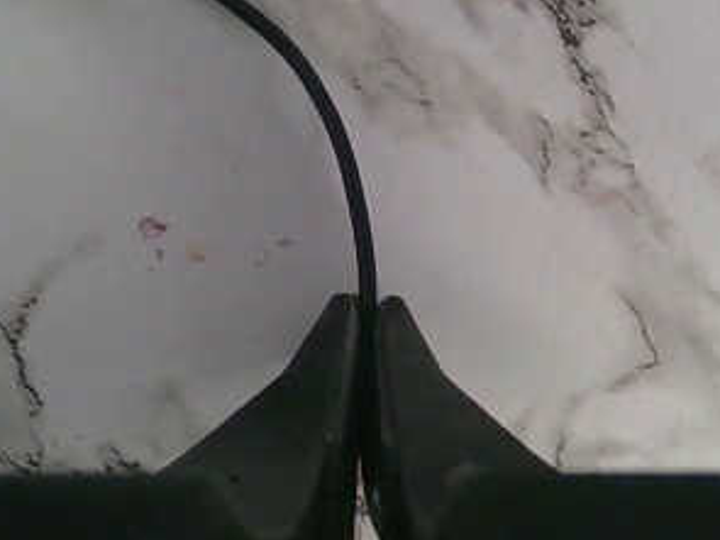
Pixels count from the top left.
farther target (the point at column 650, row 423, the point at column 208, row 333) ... the point at column 650, row 423
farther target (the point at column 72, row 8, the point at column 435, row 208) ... the point at column 435, row 208
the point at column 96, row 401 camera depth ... 0.143 metres
